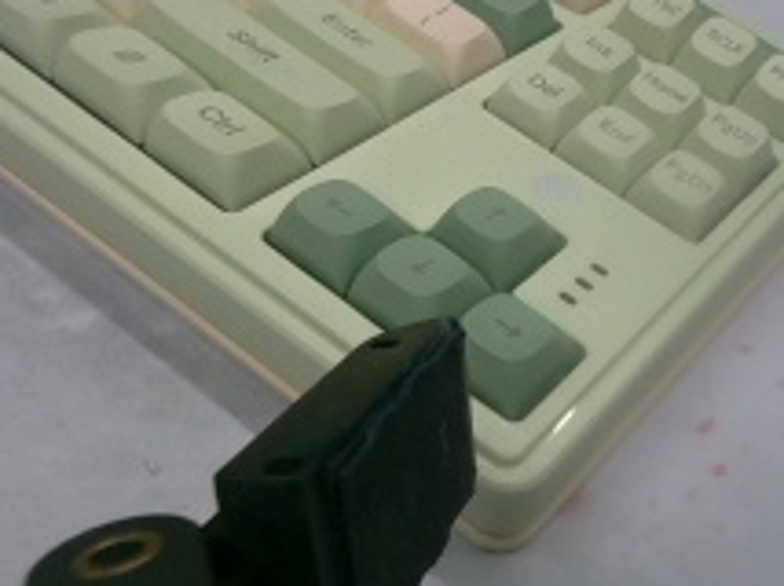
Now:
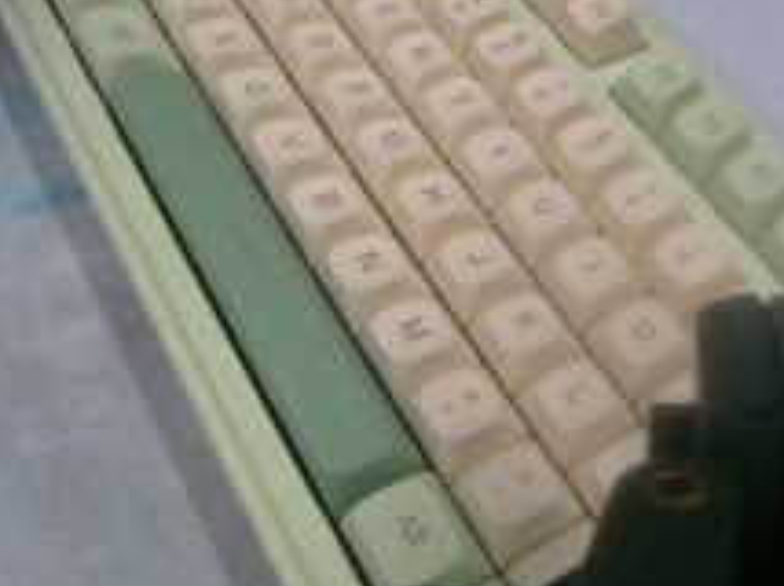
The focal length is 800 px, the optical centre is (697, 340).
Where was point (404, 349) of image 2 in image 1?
out of view
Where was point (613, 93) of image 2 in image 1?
out of view
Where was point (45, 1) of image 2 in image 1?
out of view
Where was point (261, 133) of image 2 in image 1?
out of view
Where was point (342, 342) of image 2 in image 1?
out of view
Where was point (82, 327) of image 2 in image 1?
out of view
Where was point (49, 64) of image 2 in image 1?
out of view
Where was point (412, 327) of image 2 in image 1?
out of view
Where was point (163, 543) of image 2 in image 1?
out of view
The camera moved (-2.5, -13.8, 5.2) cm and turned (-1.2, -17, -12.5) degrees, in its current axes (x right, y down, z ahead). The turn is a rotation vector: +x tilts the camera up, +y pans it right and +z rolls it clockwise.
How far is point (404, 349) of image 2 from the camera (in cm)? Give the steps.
Same point in image 1: out of view, so can't triangulate
Depth: about 14.9 cm
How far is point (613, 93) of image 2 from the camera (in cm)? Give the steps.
Same point in image 1: out of view, so can't triangulate
Depth: about 20.4 cm
